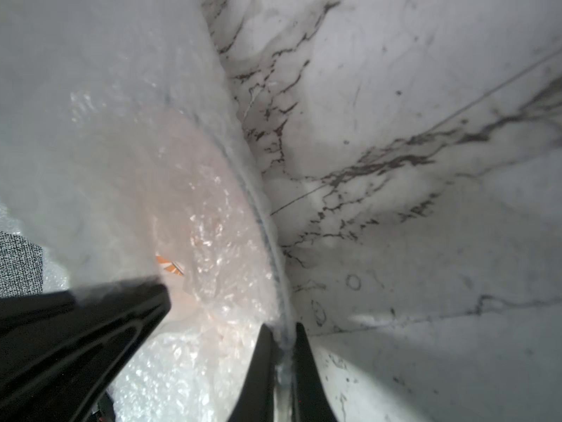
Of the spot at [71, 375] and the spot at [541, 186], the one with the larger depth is the spot at [71, 375].
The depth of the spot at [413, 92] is 6.2 centimetres.
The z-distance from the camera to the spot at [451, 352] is 6.7 centimetres.
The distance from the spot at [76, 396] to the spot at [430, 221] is 12.0 centimetres.
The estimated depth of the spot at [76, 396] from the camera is 7.8 centimetres.
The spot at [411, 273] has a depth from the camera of 7.0 centimetres.
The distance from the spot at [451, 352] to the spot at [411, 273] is 2.2 centimetres.
